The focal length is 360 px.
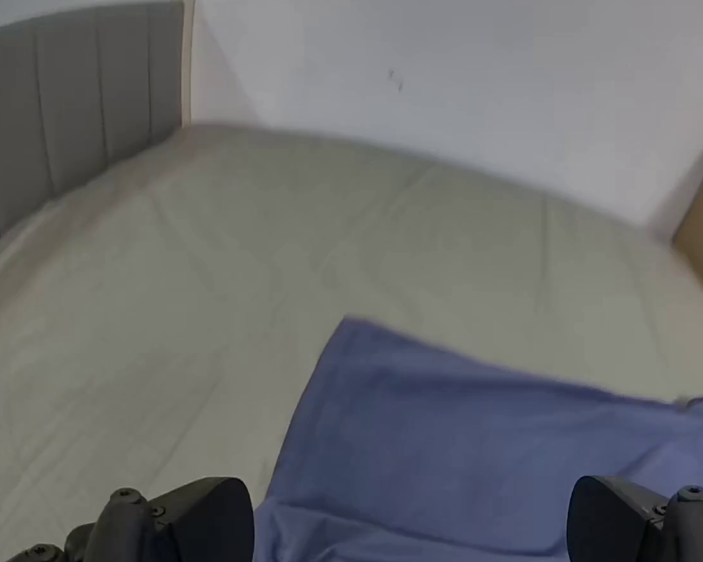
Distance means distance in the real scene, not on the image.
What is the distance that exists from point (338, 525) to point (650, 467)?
0.313m

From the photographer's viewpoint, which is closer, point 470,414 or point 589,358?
point 470,414

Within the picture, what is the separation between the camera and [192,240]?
0.461 metres

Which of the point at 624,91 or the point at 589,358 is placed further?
the point at 624,91

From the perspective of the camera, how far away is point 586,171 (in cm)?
80.8

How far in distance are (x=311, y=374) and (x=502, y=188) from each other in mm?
676

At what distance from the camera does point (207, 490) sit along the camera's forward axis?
7.9cm

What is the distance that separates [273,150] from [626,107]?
2.896 ft

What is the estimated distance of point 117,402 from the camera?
265mm

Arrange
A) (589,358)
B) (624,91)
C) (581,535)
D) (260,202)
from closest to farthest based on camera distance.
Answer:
(581,535)
(589,358)
(260,202)
(624,91)

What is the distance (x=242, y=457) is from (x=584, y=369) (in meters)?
0.368

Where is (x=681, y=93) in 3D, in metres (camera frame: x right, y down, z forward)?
(0.829, -0.533, 0.590)

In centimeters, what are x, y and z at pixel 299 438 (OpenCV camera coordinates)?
(-4.3, 12.1, 26.4)

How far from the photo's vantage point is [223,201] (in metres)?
0.555

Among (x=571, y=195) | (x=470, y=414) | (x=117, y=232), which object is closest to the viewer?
(x=470, y=414)

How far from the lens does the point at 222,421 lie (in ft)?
0.879

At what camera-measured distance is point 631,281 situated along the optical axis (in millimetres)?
531

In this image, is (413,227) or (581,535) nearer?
(581,535)

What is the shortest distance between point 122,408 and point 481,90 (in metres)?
0.924

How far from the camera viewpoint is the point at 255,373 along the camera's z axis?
1.016ft

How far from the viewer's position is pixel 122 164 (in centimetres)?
67.9

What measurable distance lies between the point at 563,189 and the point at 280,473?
96.7cm

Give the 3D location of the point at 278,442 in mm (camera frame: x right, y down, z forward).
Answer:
(-60, 123, 260)
